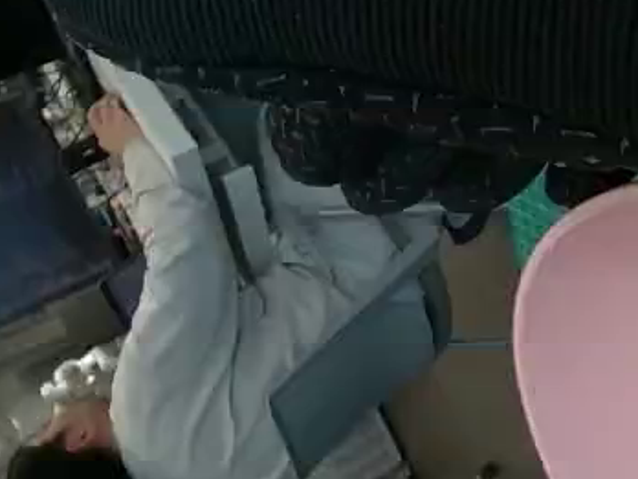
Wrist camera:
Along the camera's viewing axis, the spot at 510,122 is 2.7 in out.
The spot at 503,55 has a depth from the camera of 2.6 in.
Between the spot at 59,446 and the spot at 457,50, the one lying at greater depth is the spot at 59,446.
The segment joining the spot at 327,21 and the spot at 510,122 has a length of 0.8 in.
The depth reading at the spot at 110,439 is 42.6 in.
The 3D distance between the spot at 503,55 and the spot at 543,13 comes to 0.2 in.
